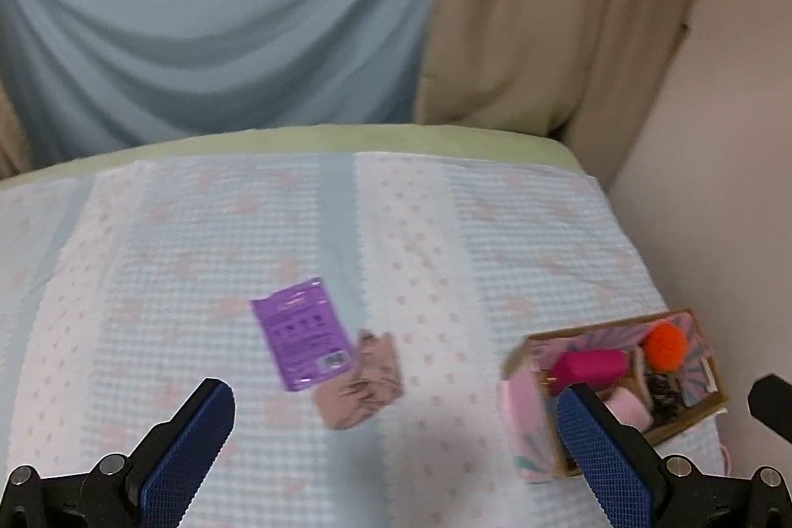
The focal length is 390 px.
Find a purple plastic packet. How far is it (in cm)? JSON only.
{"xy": [298, 319], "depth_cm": 52.5}
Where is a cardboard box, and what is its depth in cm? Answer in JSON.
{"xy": [540, 454], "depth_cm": 37.1}
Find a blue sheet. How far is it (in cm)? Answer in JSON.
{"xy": [148, 17], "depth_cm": 54.6}
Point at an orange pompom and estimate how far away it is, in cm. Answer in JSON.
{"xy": [665, 344], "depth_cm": 44.3}
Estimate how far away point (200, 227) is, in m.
0.612
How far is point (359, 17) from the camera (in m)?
0.703
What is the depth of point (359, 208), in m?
0.668
